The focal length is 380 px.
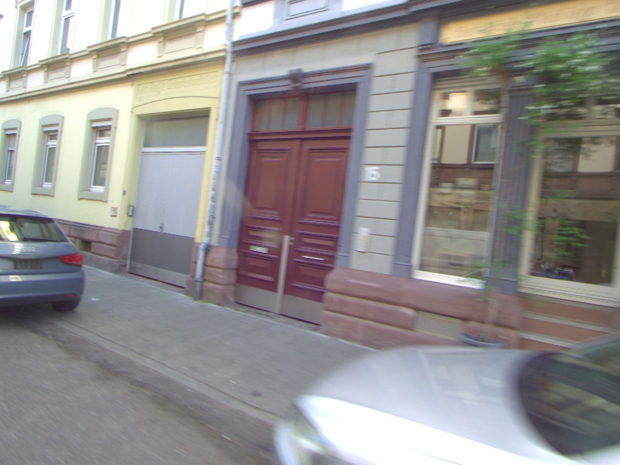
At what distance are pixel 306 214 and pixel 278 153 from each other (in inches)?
48.4

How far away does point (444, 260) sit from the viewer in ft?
18.7

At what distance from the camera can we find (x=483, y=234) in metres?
5.42

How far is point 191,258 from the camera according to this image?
25.6ft

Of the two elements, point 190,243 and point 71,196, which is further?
point 71,196

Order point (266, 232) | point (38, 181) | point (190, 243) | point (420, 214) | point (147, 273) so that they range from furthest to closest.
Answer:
point (38, 181), point (147, 273), point (190, 243), point (266, 232), point (420, 214)

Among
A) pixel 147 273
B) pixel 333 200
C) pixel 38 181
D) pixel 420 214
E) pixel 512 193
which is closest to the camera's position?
pixel 512 193

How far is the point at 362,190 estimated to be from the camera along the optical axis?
560 cm

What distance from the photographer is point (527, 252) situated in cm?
507

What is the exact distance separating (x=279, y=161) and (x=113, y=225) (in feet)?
15.6

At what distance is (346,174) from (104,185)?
7.42 meters

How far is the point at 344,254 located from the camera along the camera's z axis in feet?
18.6

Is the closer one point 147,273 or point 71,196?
point 147,273

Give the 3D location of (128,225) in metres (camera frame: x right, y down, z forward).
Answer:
(-4.16, -0.15, 8.82)

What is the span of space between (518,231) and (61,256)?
19.0 feet

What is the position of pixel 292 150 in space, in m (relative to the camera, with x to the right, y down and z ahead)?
(-0.29, -1.36, 6.64)

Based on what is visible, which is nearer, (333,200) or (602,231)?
(333,200)

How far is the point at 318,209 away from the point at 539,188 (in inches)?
126

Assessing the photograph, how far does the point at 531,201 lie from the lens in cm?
510

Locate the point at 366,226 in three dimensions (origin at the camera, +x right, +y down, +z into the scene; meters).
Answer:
(0.82, -0.08, 5.50)

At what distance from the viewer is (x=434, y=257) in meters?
5.83

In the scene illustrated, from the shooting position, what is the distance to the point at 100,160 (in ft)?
33.6

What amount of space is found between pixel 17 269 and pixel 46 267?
319 mm
